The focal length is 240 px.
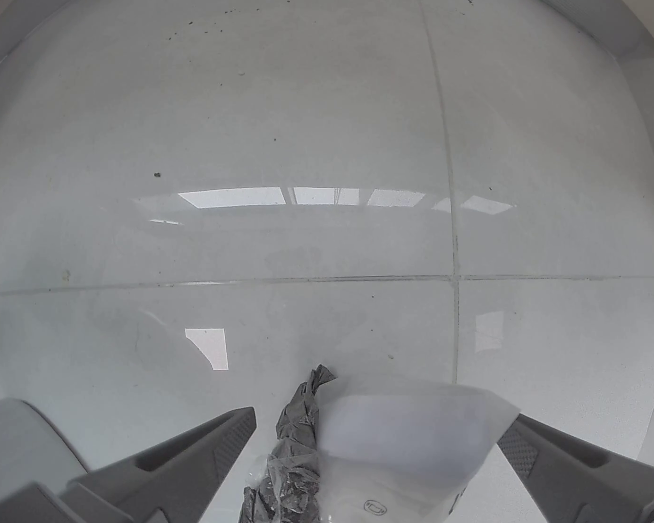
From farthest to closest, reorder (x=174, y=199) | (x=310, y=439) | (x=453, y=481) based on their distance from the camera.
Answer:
(x=174, y=199) → (x=310, y=439) → (x=453, y=481)

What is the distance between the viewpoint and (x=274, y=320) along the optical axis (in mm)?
131

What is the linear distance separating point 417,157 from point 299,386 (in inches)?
6.05

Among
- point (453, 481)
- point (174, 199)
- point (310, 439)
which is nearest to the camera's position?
point (453, 481)

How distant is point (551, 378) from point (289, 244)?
0.752 ft

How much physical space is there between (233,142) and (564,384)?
317mm

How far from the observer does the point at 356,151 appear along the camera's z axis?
14.2cm

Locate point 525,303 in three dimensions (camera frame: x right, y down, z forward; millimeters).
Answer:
(143, 27, 139)

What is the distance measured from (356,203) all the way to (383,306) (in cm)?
6.1

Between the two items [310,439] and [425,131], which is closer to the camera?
[310,439]

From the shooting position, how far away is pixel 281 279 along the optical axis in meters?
0.133

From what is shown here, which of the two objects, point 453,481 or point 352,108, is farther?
point 352,108

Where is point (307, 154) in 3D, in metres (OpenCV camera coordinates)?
(-0.013, -0.063, 0.140)

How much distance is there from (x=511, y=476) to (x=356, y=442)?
200mm

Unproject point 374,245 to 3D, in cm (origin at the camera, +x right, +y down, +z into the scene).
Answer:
(2.7, -0.9, 13.7)

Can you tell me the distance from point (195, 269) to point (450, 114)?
0.194 metres

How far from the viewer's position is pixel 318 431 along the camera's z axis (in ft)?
0.285

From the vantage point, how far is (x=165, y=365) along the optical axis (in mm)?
125

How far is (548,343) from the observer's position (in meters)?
0.137

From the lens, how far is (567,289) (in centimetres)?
14.2

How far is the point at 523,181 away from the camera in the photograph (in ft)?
0.484

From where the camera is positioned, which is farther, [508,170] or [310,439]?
[508,170]

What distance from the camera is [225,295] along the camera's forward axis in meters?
0.131
